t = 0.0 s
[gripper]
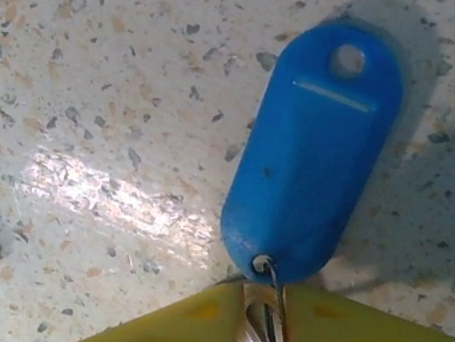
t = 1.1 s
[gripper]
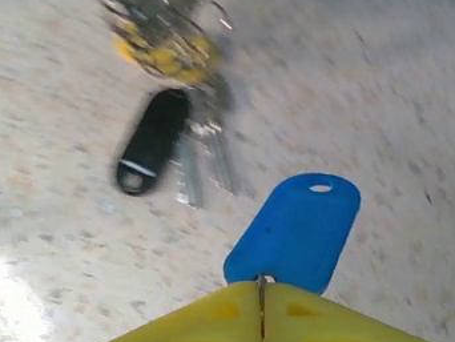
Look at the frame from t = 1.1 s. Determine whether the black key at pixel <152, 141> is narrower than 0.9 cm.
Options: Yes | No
No
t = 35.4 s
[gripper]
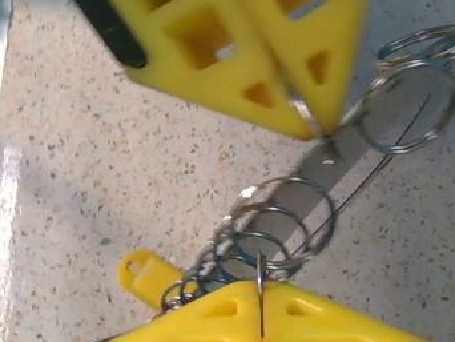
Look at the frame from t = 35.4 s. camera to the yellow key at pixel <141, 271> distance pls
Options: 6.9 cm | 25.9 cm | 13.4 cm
25.9 cm
